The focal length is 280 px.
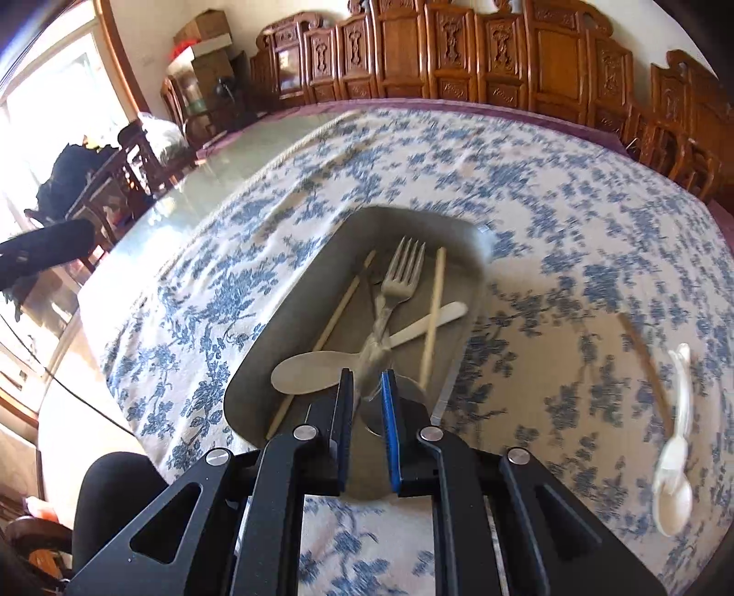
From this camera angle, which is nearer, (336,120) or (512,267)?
(512,267)

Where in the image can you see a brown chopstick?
[647,367]

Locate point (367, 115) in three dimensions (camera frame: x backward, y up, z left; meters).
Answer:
(-0.575, 0.476, -0.005)

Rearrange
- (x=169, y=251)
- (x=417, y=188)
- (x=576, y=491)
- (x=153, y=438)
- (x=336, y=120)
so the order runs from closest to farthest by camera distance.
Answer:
(x=576, y=491) < (x=153, y=438) < (x=417, y=188) < (x=169, y=251) < (x=336, y=120)

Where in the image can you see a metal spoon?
(370, 416)

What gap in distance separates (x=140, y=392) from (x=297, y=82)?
1732 millimetres

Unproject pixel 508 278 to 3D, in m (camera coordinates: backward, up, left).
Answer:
(-0.230, 0.027, -0.128)

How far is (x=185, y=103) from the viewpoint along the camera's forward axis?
3.882 ft

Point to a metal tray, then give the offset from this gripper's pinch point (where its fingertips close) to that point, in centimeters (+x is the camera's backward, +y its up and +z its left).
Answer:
(285,321), offset (-6.3, 2.8, 5.7)

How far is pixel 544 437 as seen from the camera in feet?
0.492

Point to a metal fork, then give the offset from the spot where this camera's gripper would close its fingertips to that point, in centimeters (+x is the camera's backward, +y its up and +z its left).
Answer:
(404, 275), offset (-10.9, 6.5, -3.2)

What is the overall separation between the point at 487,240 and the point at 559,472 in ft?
0.581

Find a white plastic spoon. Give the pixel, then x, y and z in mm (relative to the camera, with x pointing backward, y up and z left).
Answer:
(421,325), at (-210, -12, -42)

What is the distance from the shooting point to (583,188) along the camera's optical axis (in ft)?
0.965

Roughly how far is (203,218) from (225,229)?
3.59 inches

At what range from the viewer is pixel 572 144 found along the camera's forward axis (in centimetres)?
38.3

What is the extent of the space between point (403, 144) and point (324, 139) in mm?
186

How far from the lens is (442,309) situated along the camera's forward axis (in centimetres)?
21.3

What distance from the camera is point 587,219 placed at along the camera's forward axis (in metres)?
0.255

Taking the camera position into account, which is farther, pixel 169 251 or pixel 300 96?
pixel 300 96

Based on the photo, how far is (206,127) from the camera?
1221 mm

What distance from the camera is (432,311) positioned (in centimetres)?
21.1
